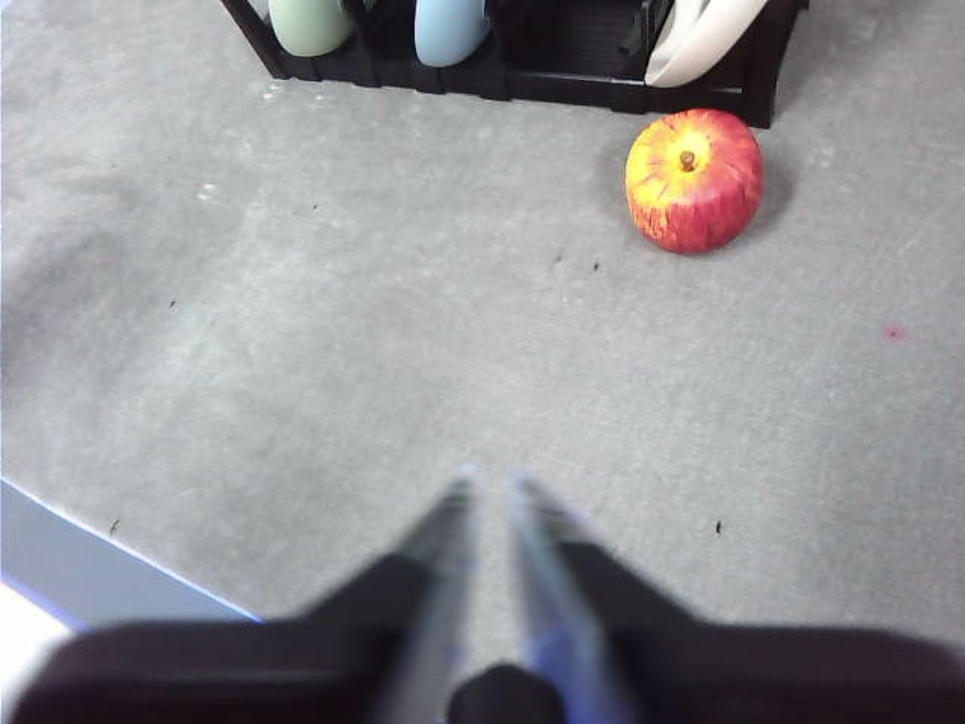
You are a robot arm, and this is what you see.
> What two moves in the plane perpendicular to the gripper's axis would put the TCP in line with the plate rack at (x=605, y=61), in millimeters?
right: 77 mm, up: 94 mm
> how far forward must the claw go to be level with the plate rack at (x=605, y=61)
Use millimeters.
398 mm
